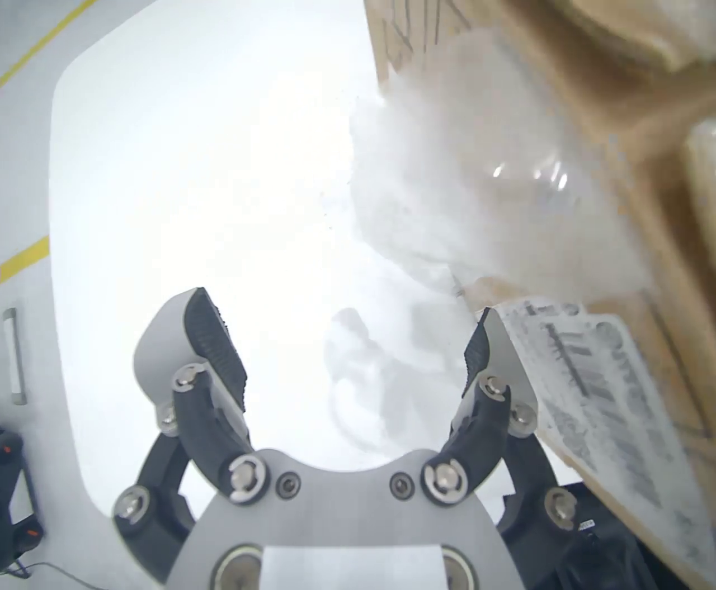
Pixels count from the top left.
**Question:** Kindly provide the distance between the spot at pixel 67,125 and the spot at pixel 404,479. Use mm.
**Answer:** 519 mm.

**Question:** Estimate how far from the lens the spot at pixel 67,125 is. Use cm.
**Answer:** 30.7 cm.

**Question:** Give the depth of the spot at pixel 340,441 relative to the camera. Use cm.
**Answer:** 20.9 cm.

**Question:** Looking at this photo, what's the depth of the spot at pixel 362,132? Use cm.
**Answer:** 21.9 cm.

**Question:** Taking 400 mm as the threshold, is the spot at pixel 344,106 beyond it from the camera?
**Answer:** No.

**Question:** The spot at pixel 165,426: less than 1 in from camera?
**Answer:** No.

